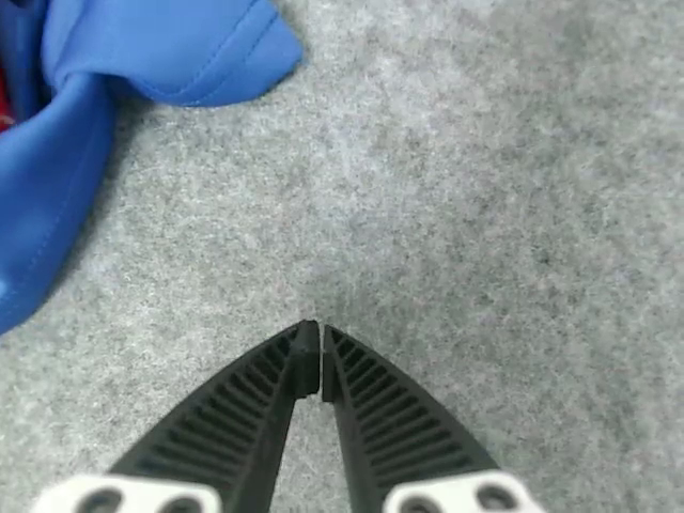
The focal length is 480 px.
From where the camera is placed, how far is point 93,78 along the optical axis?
0.155 m

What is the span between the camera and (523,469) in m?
0.150

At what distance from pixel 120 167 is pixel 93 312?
2.05 inches

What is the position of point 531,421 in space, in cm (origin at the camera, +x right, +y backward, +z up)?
(6.0, -15.1, -5.3)

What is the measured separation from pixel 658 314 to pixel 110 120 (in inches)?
7.46

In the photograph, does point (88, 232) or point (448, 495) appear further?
point (88, 232)

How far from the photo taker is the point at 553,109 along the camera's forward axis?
0.158 metres

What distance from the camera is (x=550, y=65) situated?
0.159 meters

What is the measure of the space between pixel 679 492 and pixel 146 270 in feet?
0.602

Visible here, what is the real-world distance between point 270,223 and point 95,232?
2.48 inches

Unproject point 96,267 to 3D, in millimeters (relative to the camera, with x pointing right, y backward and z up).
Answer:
(-85, -172, -5)

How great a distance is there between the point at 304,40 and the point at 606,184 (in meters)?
0.111

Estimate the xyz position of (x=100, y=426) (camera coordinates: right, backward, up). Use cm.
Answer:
(-8.1, -16.7, -6.0)

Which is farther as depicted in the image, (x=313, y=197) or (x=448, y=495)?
(x=313, y=197)

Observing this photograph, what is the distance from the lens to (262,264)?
166 mm

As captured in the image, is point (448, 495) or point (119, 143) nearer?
point (448, 495)

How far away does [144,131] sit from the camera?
174mm

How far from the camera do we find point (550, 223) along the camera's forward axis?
15.6cm

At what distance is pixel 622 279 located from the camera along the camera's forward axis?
0.152 metres

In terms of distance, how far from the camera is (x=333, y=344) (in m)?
0.125

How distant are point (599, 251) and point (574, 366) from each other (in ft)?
0.120
